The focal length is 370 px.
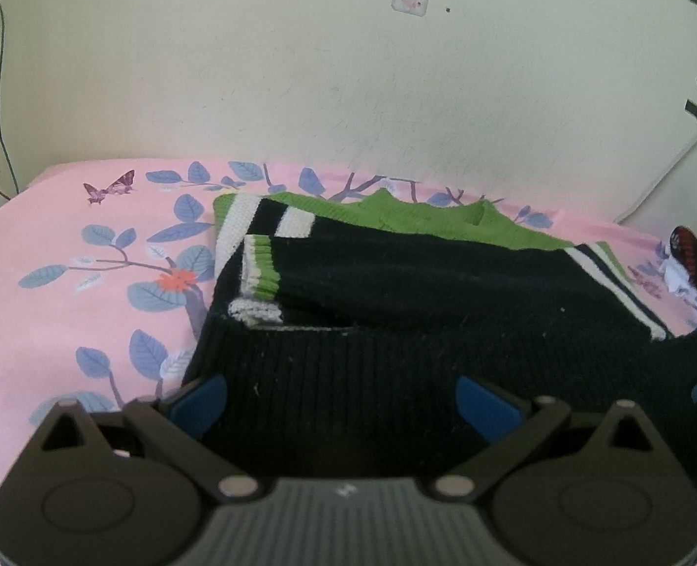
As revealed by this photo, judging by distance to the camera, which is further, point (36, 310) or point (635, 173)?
point (635, 173)

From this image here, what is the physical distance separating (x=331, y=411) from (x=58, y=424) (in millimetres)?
104

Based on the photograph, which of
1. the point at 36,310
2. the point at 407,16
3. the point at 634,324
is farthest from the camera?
the point at 407,16

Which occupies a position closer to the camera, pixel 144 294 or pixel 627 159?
pixel 144 294

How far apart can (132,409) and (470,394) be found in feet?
0.37

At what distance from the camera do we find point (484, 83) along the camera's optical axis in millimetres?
331

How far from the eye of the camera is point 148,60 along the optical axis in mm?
299

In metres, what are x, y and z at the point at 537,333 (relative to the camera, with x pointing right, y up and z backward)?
(0.113, -0.030, -0.195)

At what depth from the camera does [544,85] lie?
1.071 ft

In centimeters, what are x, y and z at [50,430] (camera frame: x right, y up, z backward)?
(-7.4, -3.6, -6.2)

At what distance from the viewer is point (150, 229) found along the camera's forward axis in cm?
25.8

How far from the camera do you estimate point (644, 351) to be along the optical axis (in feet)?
0.65

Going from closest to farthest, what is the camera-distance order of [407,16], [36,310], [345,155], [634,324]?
[36,310]
[634,324]
[407,16]
[345,155]

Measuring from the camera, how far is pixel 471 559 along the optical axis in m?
0.04

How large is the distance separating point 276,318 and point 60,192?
31.3 cm

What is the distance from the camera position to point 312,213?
0.27 meters

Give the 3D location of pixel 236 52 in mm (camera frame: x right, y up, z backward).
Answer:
(-114, 237, -308)

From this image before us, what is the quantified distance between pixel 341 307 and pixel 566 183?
383 millimetres

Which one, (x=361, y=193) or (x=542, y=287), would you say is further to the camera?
(x=361, y=193)

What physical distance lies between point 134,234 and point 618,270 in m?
0.44

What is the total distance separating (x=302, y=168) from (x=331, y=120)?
0.207 feet

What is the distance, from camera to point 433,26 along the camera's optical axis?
29.6cm

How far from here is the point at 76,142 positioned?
33.8cm
